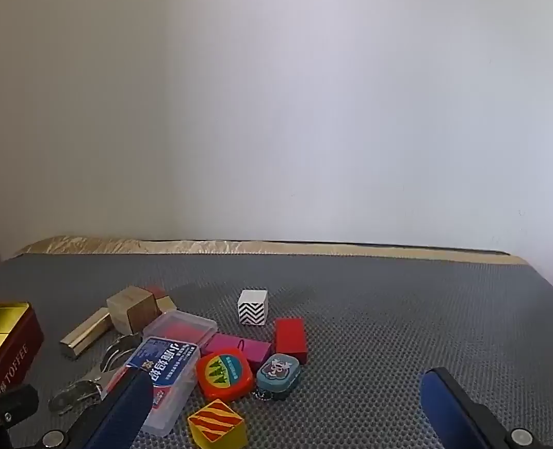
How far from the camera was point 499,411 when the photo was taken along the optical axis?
0.707ft

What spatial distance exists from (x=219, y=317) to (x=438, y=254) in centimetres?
44.6

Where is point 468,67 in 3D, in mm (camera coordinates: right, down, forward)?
(347, -313, 465)

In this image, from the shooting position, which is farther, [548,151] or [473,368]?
[548,151]

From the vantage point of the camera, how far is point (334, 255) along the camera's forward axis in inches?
22.14

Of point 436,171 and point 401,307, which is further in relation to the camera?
point 436,171

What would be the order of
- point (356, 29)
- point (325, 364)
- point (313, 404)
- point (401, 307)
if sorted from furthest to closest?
point (356, 29), point (401, 307), point (325, 364), point (313, 404)

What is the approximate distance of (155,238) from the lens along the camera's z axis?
0.654m

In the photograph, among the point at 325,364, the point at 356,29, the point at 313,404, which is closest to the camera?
the point at 313,404

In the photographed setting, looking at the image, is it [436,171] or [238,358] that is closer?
[238,358]

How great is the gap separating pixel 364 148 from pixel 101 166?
0.536 meters

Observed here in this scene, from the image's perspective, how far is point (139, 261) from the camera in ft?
1.682

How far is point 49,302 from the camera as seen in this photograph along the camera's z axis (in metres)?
0.384

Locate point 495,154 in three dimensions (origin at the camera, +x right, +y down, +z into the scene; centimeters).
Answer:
(43.0, -16.0, 51.7)

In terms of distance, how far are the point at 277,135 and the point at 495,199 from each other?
1.509 ft

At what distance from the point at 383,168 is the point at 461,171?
0.164 metres

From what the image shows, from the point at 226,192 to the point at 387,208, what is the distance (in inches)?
12.23

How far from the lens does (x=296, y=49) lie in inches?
19.82

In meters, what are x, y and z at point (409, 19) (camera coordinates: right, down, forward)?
(0.228, -0.381, 0.450)

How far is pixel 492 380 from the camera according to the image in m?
0.257

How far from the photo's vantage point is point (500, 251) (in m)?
0.580

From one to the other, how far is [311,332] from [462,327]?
207 millimetres

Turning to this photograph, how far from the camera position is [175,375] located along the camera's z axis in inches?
9.65
